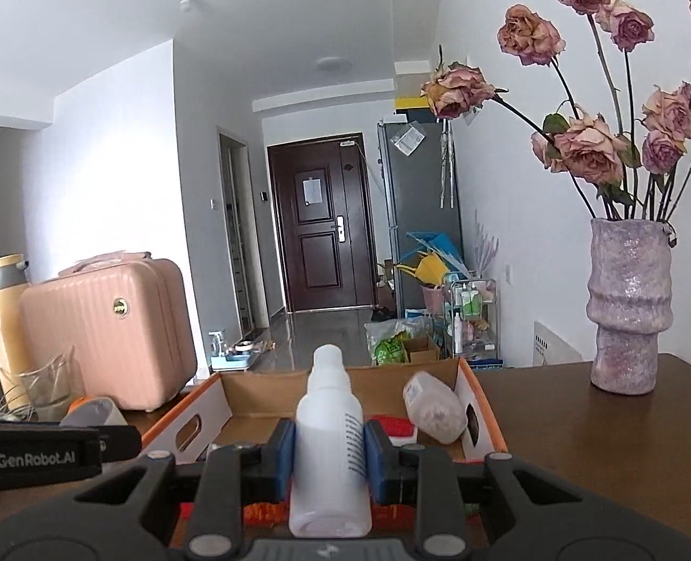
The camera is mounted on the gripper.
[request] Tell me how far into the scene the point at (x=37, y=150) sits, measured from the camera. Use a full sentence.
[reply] The distance from the camera to the point at (x=37, y=150) is 276 centimetres.
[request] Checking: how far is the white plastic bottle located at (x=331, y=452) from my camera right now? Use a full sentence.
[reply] The camera sees the white plastic bottle located at (x=331, y=452) at a depth of 11 centimetres.
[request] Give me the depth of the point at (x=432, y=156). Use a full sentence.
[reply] The depth at the point at (x=432, y=156) is 293 centimetres.
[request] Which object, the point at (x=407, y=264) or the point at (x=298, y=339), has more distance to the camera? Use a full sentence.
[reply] Of the point at (x=407, y=264) and the point at (x=298, y=339), the more remote from the camera is the point at (x=298, y=339).
